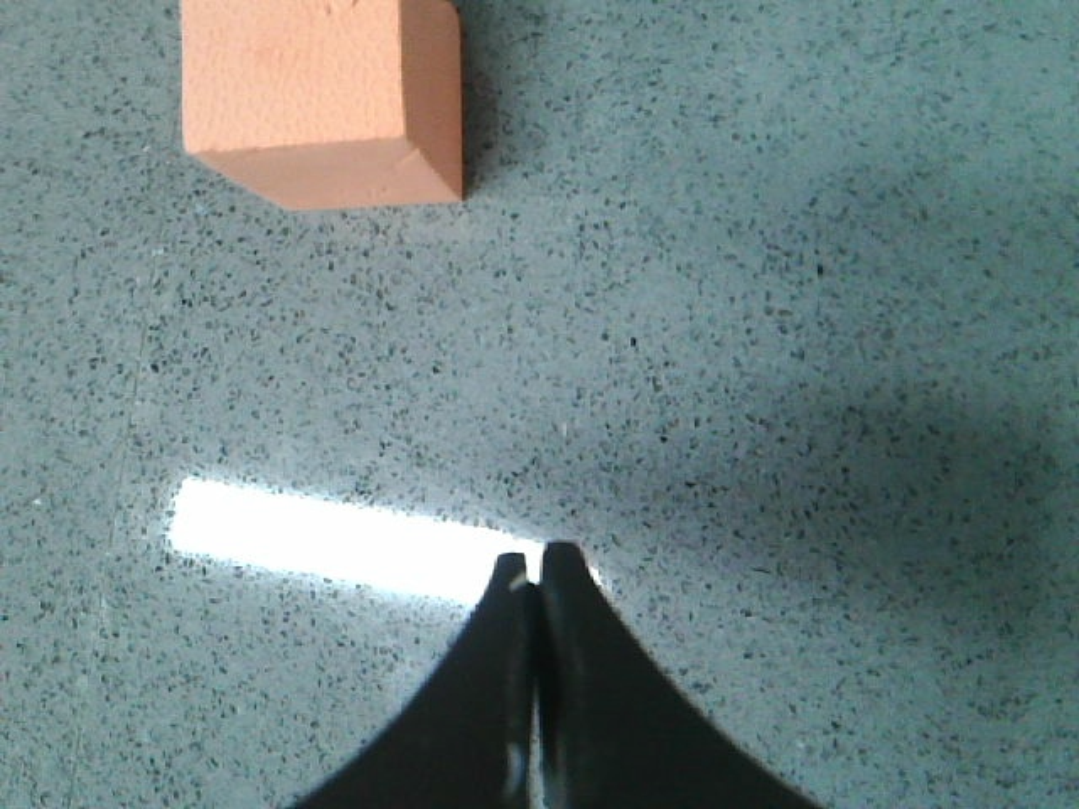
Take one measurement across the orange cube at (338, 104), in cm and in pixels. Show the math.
True size: about 8.1 cm
Edge pixels: (182, 104), (461, 104)
Size in pixels = 461 - 182 = 279 px
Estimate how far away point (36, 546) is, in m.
0.285
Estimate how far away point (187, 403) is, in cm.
28.0
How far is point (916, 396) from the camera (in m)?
0.247
